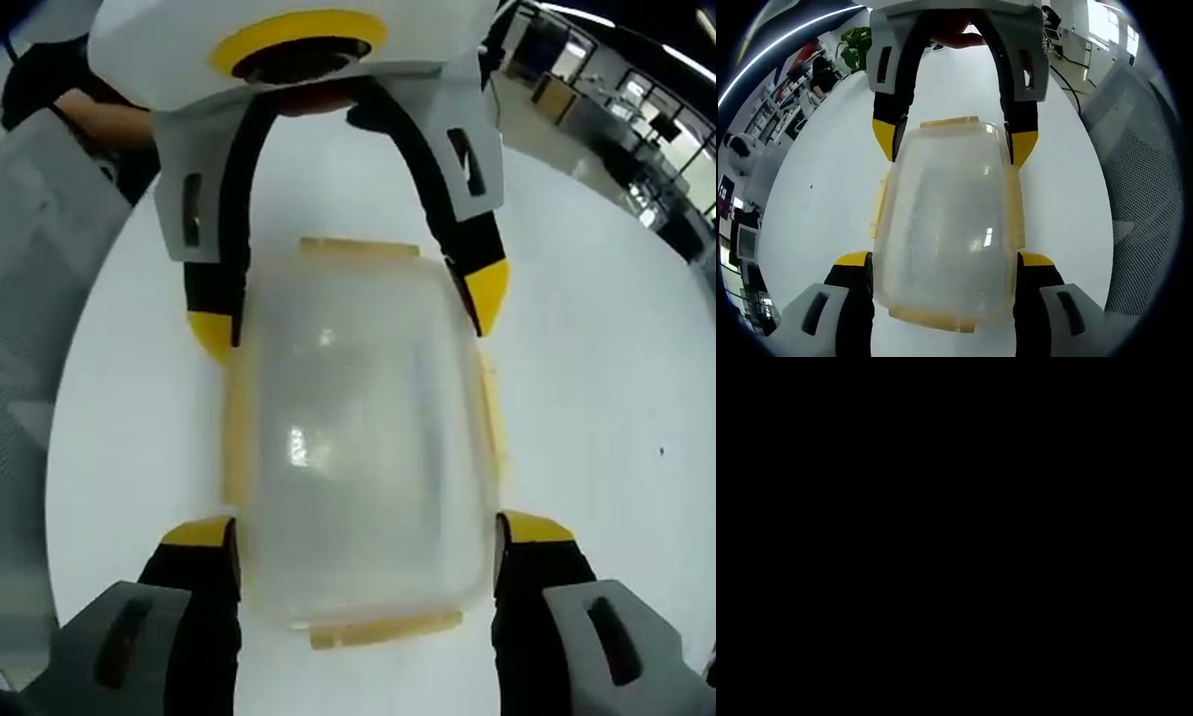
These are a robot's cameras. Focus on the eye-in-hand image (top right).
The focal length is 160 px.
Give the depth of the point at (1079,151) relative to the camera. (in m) About 0.179 meters from the camera.
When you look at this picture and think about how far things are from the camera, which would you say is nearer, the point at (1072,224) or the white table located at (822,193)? The point at (1072,224) is closest.
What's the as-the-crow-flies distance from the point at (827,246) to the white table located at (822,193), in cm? approx 12.8 centimeters
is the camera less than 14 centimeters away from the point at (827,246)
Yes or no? no
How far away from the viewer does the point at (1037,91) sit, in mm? About 78 millimeters from the camera.
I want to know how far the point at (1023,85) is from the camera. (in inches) Depth: 3.1 inches.
